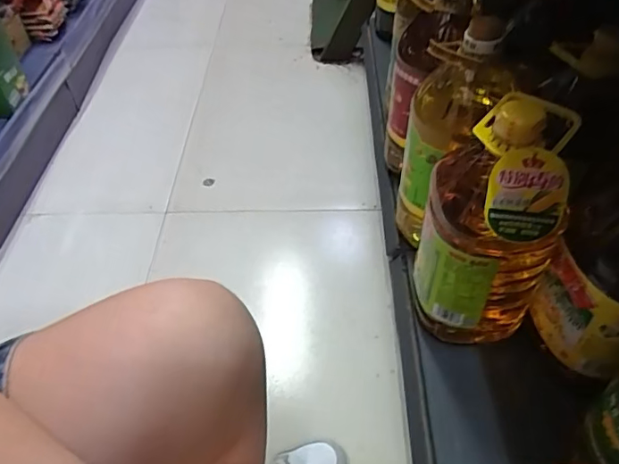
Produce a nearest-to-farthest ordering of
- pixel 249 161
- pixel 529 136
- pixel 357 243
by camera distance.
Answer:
pixel 529 136 → pixel 357 243 → pixel 249 161

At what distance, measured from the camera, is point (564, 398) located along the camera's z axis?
2.137 ft

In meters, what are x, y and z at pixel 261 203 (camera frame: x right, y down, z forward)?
(-0.109, -0.065, 1.170)

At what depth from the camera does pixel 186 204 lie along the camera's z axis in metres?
1.203

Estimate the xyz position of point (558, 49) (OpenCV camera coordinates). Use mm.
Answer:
(320, -235, 667)

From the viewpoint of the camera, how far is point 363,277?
1.040 meters

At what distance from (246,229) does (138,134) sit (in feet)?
1.592

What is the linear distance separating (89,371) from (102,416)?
28 mm

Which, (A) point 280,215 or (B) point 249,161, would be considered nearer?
(A) point 280,215

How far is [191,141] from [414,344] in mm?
880

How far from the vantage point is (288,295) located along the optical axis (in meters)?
0.986

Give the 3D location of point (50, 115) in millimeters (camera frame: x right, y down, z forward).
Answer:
(-692, -311, 1388)

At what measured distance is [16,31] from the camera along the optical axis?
53.52 inches

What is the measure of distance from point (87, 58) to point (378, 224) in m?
1.091

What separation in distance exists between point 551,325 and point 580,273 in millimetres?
97

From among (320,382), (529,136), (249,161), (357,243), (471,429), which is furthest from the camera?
(249,161)

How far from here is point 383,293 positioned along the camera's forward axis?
3.304ft

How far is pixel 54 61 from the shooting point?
1.374m

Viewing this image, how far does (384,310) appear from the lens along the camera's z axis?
0.968 metres

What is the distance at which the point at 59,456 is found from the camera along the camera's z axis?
0.915 feet

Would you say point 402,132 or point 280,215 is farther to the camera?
point 280,215

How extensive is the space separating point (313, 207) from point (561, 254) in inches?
25.49

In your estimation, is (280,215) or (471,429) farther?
(280,215)
